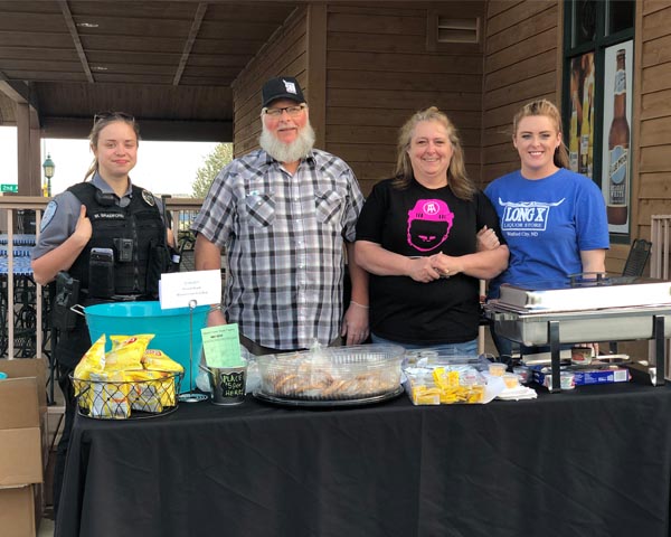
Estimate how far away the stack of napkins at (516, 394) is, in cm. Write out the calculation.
Edge pixels: (496, 397), (537, 393)
True size ≈ 10.0 cm
Size in pixels = √((537 − 496)² + (397 − 393)²) = 41 px
Focal length ≈ 780 px
Distance from the camera = focal length × true size / size in pixels = 780 × 10.0 / 41 = 190.2 cm
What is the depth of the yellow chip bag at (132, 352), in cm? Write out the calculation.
Edge pixels: (110, 338), (153, 338)
True size ≈ 9.7 cm
Size in pixels = 153 − 110 = 43 px
Distance from the camera = focal length × true size / size in pixels = 780 × 9.7 / 43 = 176.0 cm
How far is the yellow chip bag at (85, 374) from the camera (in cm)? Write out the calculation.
Edge pixels: (105, 336), (76, 401)
True size ≈ 15.7 cm
Size in pixels = √((105 − 76)² + (401 − 336)²) = 71 px
Distance from the camera = focal length × true size / size in pixels = 780 × 15.7 / 71 = 172.5 cm
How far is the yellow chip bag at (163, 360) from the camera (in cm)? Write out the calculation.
Edge pixels: (142, 362), (183, 367)
True size ≈ 9.6 cm
Size in pixels = √((183 − 142)² + (367 − 362)²) = 41 px
Distance from the camera = focal length × true size / size in pixels = 780 × 9.6 / 41 = 182.6 cm
